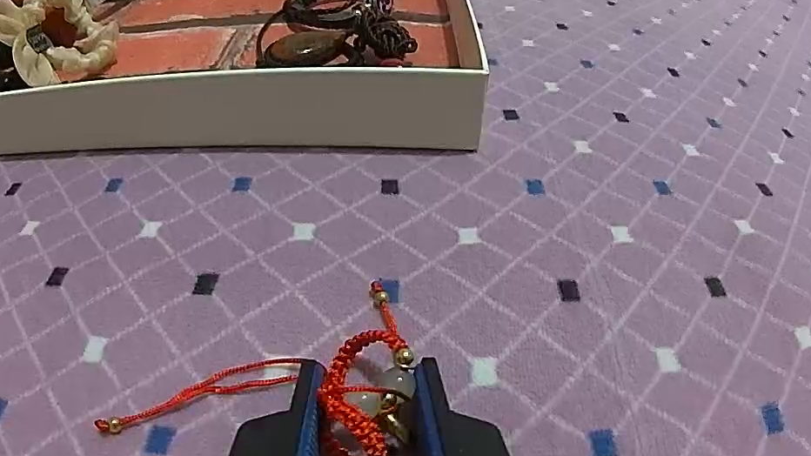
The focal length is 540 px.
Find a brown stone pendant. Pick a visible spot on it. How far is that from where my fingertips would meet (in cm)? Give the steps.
Where the fingertips would meet: at (364, 394), depth ≈ 12.9 cm
Brown stone pendant: at (316, 46), depth ≈ 25.1 cm
Forward = object depth - fingertip depth = 25.1 - 12.9 = 12.2 cm
Right of the fingertips ≈ -2.3 cm
Down from the fingertips ≈ -13.4 cm
Distance = sqrt(forward^2 + right^2 + down^2) = sqrt(12.2^2 + (-2.3)^2 + (-13.4)^2) = 18.3 cm
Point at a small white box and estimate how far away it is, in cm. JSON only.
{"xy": [422, 109], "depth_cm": 19.0}
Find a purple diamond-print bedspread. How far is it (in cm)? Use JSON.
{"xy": [736, 262], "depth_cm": 15.0}
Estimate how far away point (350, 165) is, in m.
0.198
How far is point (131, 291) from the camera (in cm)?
15.1
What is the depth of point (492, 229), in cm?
17.0
